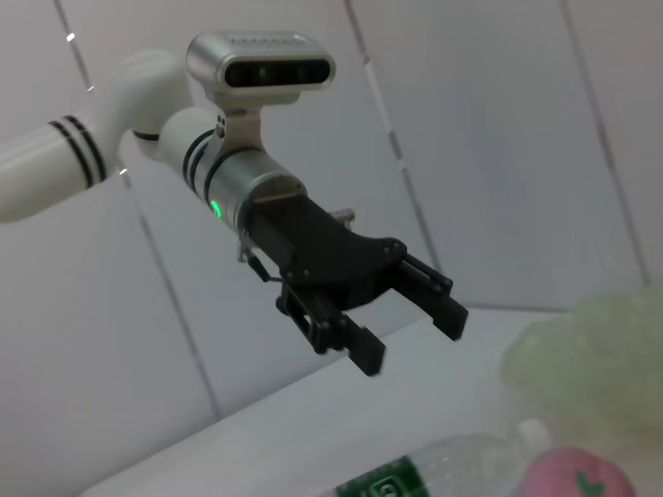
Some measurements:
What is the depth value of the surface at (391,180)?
1.031 metres
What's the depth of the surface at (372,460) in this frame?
0.596 metres
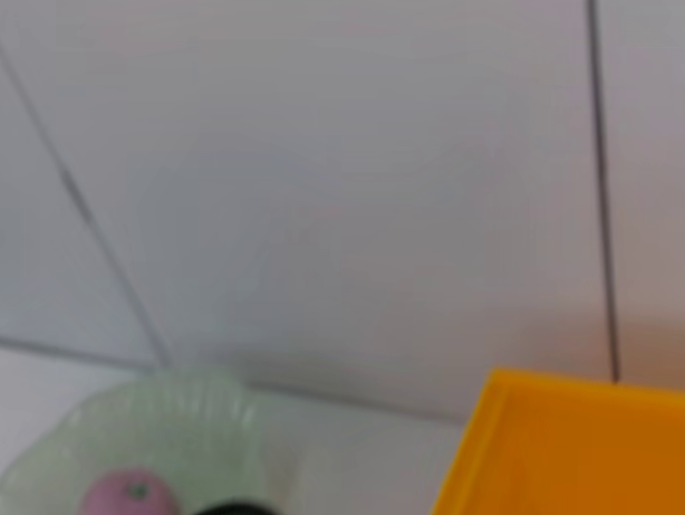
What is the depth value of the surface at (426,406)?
0.517 metres
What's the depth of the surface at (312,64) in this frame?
0.377 metres
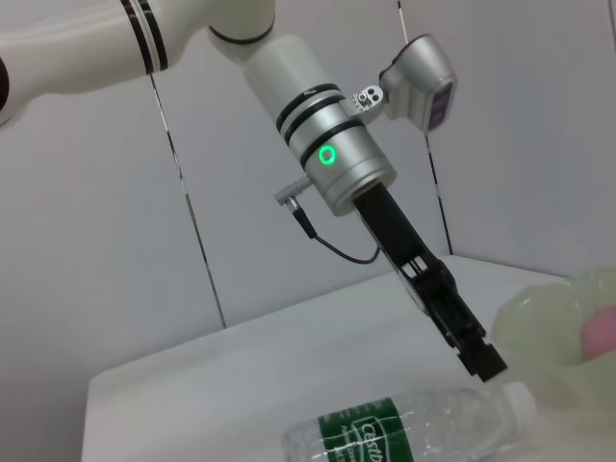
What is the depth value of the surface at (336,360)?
0.675 metres
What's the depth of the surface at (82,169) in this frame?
0.846 metres
